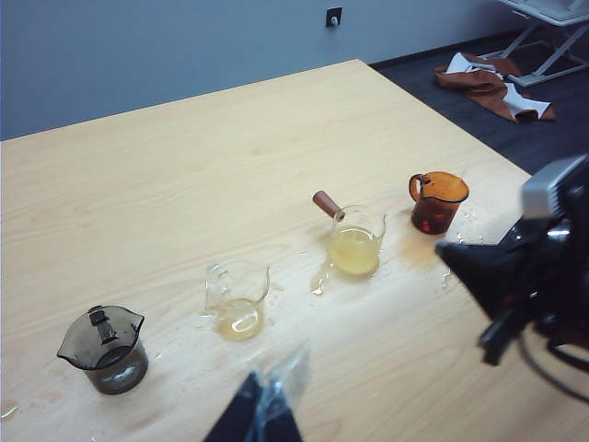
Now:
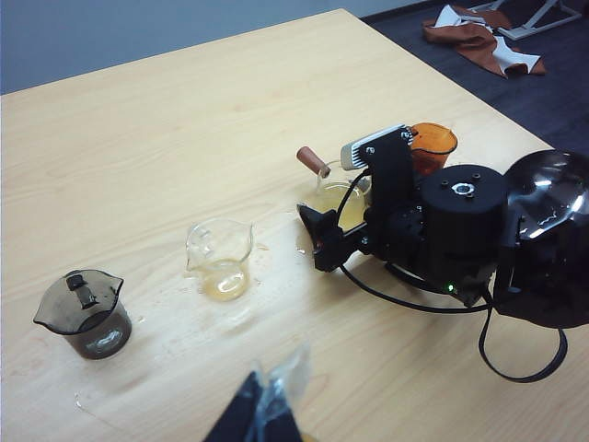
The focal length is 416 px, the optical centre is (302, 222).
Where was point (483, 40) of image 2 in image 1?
[494, 87]
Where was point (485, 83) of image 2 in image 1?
[495, 128]
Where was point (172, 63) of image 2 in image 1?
[196, 107]
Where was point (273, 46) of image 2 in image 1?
[292, 93]
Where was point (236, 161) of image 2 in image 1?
[253, 202]
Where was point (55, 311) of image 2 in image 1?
[77, 345]
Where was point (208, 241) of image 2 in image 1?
[225, 280]
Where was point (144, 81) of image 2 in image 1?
[169, 124]
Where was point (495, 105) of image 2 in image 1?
[506, 152]
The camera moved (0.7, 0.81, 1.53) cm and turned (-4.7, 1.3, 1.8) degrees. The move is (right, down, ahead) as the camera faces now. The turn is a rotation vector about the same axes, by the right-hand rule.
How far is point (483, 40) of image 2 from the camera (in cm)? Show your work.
In image 1: (494, 87)
Lens distortion: small
Without the rotation = (494, 87) rotated by (4.7, -1.3, -1.8) degrees = (483, 44)
Parallax in y = 44 − 40 = 4 px, too small to triangulate
Estimated depth ≈ 229.8 cm
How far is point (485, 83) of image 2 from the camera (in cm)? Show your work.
In image 1: (495, 128)
Lens distortion: small
Without the rotation = (495, 128) rotated by (4.7, -1.3, -1.8) degrees = (484, 87)
Parallax in y = 87 − 83 = 4 px, too small to triangulate
Estimated depth ≈ 209.7 cm
